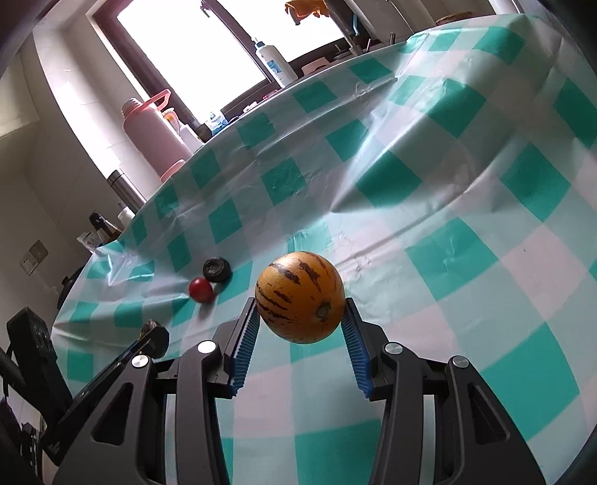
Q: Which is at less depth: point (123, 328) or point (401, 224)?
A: point (401, 224)
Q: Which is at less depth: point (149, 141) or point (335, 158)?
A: point (335, 158)
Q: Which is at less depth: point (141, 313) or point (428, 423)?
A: point (428, 423)
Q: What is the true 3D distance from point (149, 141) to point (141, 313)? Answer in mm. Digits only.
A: 503
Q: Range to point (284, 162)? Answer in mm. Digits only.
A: 323
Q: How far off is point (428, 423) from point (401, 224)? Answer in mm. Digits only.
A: 164
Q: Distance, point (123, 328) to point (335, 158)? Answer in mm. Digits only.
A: 432
